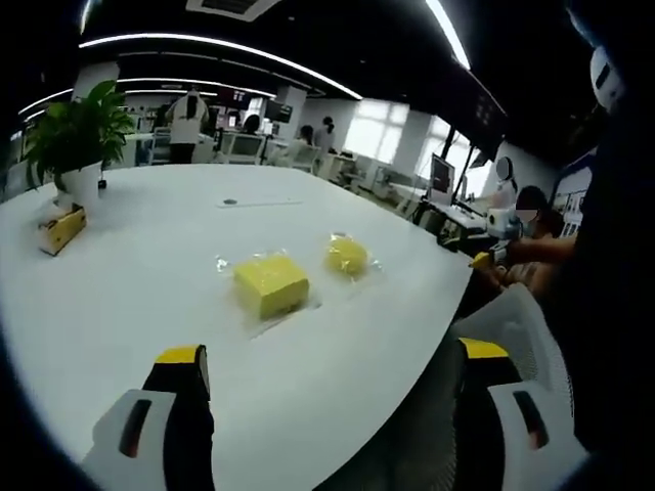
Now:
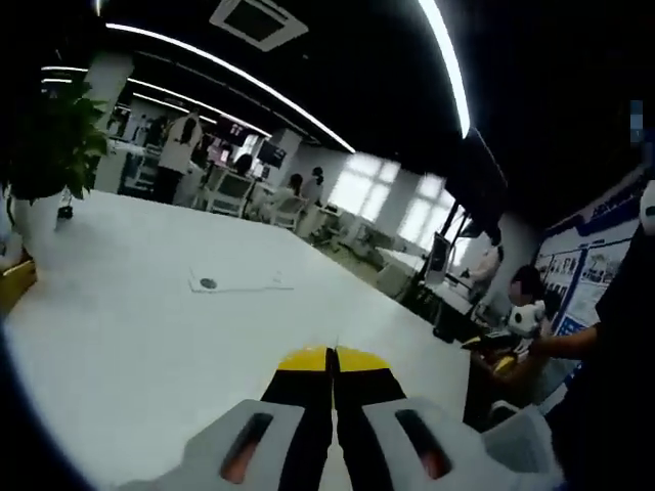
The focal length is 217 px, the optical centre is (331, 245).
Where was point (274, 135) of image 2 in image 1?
[279, 94]
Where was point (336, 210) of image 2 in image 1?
[351, 155]
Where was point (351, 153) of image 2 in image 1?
[358, 100]
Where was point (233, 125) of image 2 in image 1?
[235, 92]
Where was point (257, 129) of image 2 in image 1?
[259, 92]
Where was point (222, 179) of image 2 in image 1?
[233, 142]
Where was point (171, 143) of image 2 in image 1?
[178, 121]
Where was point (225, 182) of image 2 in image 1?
[237, 143]
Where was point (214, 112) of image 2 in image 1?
[213, 85]
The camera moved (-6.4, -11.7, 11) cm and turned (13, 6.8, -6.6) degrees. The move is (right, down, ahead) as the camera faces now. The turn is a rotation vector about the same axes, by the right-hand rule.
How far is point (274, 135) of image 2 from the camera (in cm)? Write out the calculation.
Match in image 1: (279, 94)
Lens distortion: too large to triangulate
Depth by eye ≈ 592.0 cm
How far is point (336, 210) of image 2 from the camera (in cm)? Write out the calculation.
Match in image 1: (351, 155)
Lens distortion: small
With the camera's turn undone = (351, 155) rotated by (-13, -6.8, 6.6) degrees = (331, 210)
Disparity in x = 331 − 336 = -5 px, too small to triangulate
Depth by eye ≈ 523.7 cm
